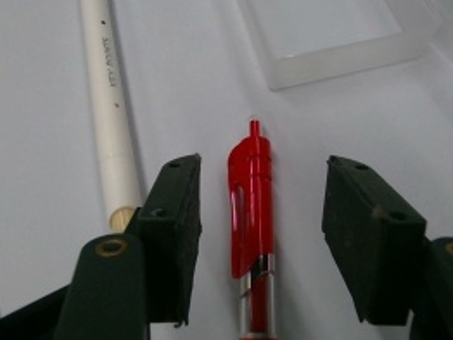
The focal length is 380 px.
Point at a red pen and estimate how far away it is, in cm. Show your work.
Pixel: (253, 209)
Opposite edges: (230, 242), (273, 241)
Apparent size = sqrt((273 - 230)^2 + (242 - 241)^2) = 43 px
Physical size: about 1.5 cm
Distance from the camera = focal length * physical size / apparent size = 380 * 1.5 / 43 = 13.3 cm
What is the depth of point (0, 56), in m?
0.179
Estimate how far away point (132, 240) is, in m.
0.070
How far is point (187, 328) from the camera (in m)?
0.120
